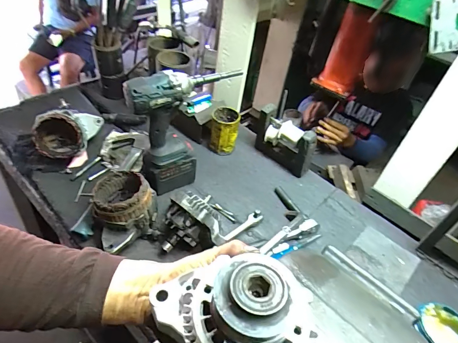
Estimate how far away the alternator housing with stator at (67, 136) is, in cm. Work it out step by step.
Opposite edges: (32, 126), (102, 126)
True size ≈ 17.2 cm
Size in pixels = 102 − 32 = 70 px
Focal length ≈ 320 px
Distance = focal length × true size ÷ size in pixels = 320 × 17.2 ÷ 70 = 78.6 cm
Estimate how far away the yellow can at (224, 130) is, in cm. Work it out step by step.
Opposite edges: (227, 106), (220, 154)
True size ≈ 13.5 cm
Size in pixels = √((227 − 220)² + (154 − 106)²) = 49 px
Distance = focal length × true size ÷ size in pixels = 320 × 13.5 ÷ 49 = 88.2 cm
